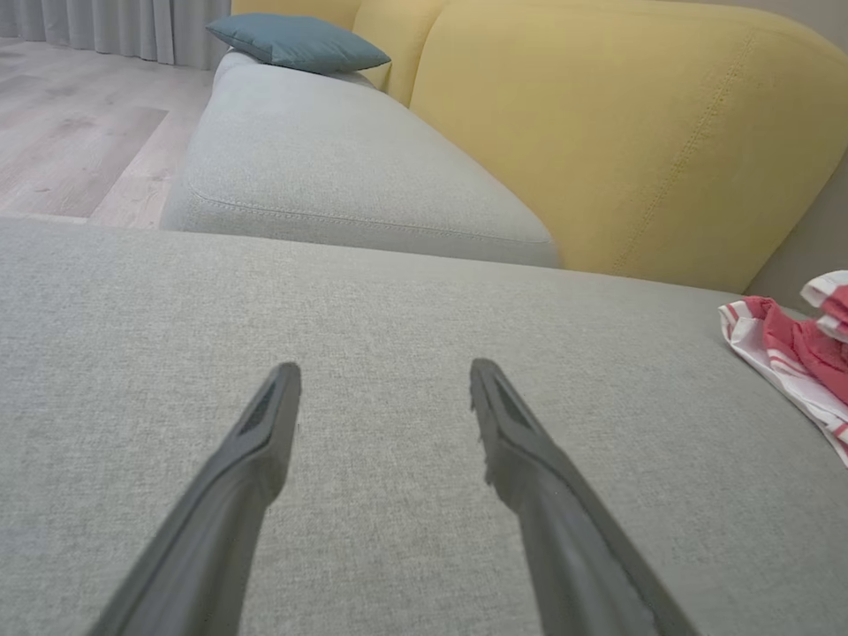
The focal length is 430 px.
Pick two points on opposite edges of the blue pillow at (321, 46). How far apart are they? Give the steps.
Real size ≈ 65.0 cm
Opposite edges: (209, 24), (389, 60)
Size in the image = √((389 − 209)² + (60 − 24)²) = 184 px
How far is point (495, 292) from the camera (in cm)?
35.3
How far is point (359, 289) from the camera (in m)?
0.31
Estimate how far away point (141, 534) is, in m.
0.14
